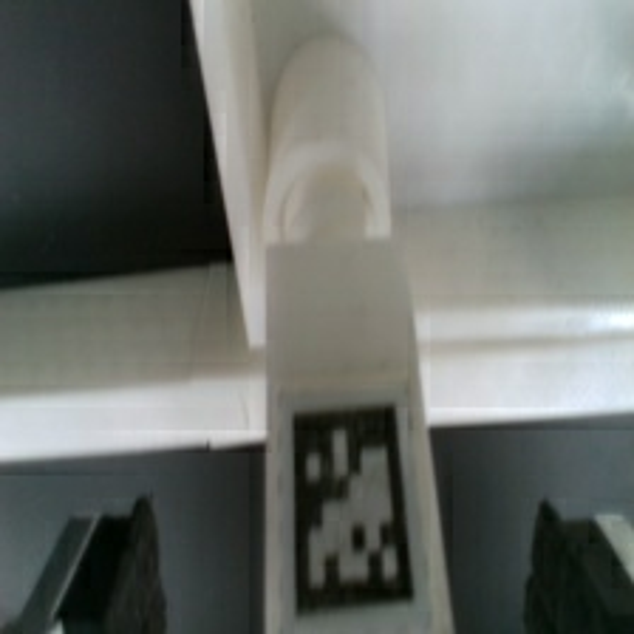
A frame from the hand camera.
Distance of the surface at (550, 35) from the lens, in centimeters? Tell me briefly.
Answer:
Somewhere near 12 cm.
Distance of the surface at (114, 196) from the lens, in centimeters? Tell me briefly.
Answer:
Estimated at 15 cm.
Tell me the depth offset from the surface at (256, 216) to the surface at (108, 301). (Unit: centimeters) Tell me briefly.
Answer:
4 cm farther.
